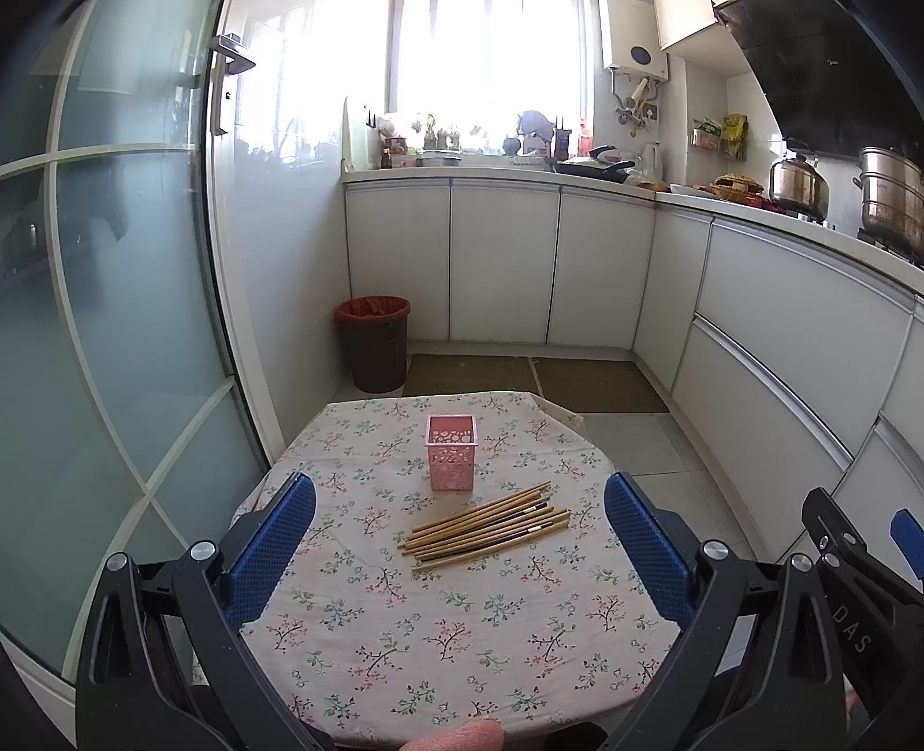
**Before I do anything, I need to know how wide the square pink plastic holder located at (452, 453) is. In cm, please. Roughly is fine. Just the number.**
7

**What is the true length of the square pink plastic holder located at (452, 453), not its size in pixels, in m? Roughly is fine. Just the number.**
0.12

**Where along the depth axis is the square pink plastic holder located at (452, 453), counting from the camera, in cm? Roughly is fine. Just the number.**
52

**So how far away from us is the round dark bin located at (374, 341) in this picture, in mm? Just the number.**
1165

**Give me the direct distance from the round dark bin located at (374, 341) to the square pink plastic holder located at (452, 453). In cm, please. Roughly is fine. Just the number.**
74

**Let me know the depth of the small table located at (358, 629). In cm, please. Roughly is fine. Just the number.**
34

